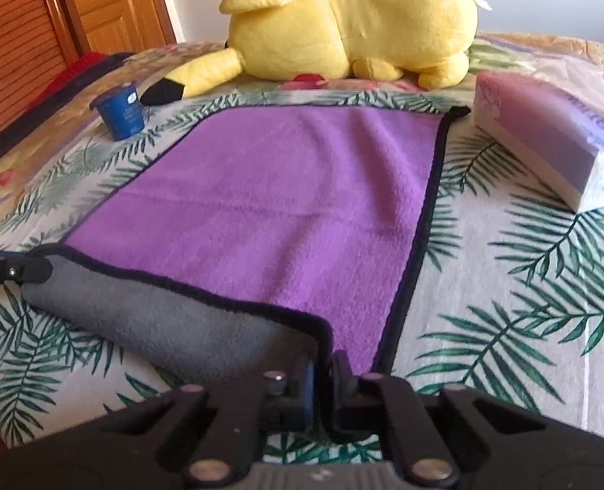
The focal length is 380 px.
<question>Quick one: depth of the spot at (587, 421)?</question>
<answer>12 centimetres</answer>
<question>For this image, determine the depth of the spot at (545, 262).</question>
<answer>20 centimetres</answer>
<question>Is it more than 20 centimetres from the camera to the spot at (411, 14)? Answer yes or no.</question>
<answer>Yes</answer>
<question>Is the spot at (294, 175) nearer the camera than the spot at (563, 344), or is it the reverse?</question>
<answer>The spot at (563, 344)</answer>
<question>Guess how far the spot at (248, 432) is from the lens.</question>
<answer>7 centimetres</answer>
